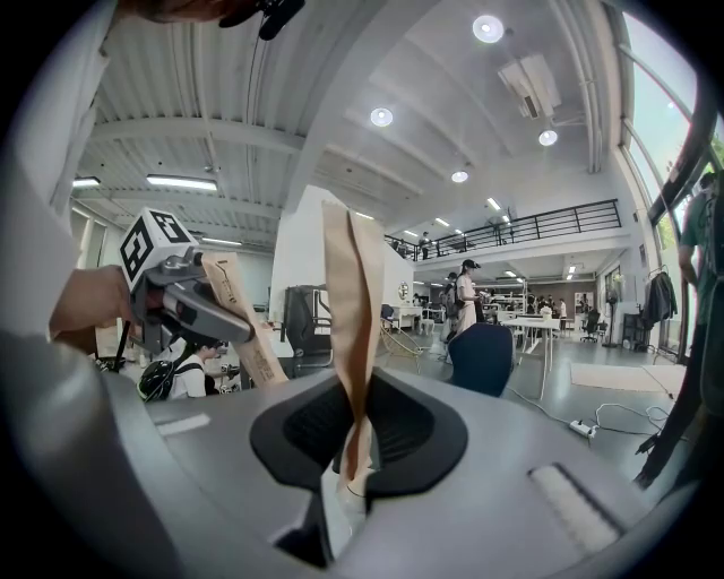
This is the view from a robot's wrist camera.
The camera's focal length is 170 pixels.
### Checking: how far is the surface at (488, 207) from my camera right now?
The surface at (488, 207) appears at a camera distance of 5.18 metres.

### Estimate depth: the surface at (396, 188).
The estimated depth of the surface at (396, 188) from the camera is 6.33 metres.

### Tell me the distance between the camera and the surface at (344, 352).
Seen from the camera, the surface at (344, 352) lies at a depth of 0.09 metres.

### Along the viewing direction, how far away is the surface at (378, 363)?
From the viewpoint of this photo, the surface at (378, 363) is 2.39 metres away.

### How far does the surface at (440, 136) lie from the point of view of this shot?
The distance from the camera to the surface at (440, 136) is 3.72 metres.

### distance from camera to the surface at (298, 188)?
The surface at (298, 188) appears at a camera distance of 2.02 metres.

